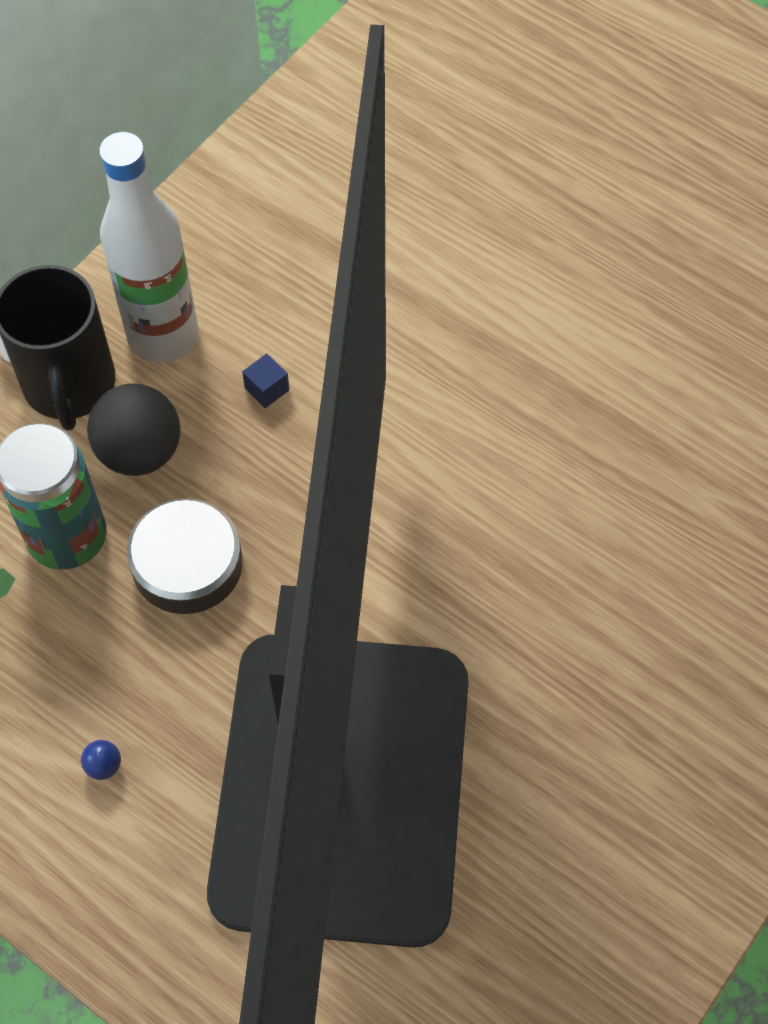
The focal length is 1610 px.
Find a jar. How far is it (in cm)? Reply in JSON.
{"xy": [51, 496], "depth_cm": 113.5}
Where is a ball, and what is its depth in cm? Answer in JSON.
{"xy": [100, 759], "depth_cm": 113.7}
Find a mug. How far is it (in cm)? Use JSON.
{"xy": [49, 320], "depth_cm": 130.0}
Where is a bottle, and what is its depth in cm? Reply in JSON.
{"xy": [145, 257], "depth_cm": 119.8}
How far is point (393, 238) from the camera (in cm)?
138.0
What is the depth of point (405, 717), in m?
1.17
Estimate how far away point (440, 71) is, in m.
1.47
